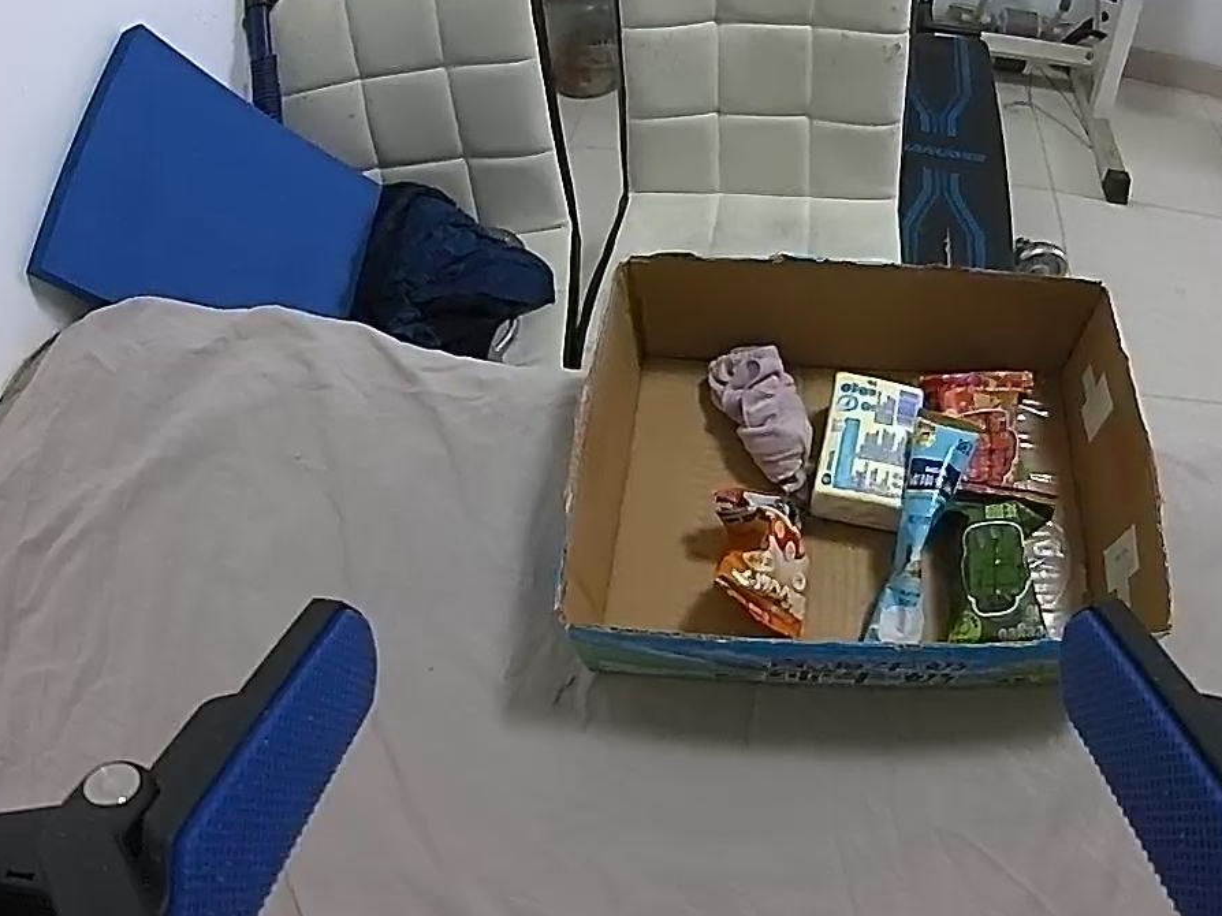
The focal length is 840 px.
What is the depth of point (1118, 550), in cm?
46.8
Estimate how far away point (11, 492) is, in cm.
52.7
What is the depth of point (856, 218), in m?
1.171
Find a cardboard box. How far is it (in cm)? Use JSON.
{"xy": [641, 604], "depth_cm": 50.8}
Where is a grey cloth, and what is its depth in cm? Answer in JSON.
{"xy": [748, 383], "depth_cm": 55.6}
